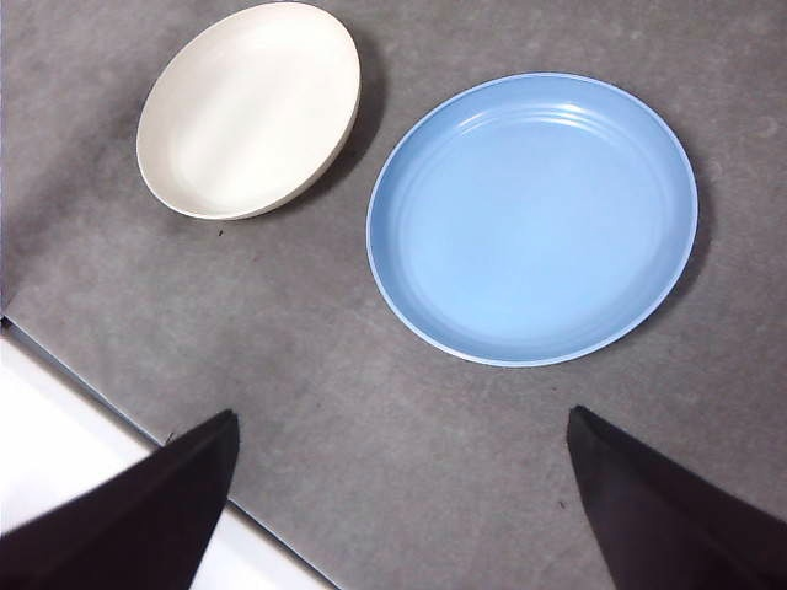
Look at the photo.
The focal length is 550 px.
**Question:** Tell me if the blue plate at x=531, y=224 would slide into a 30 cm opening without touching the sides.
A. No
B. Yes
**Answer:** B

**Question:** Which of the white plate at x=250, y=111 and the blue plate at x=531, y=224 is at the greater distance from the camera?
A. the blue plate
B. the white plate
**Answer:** B

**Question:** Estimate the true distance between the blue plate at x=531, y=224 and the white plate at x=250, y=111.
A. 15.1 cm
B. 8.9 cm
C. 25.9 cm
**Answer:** C

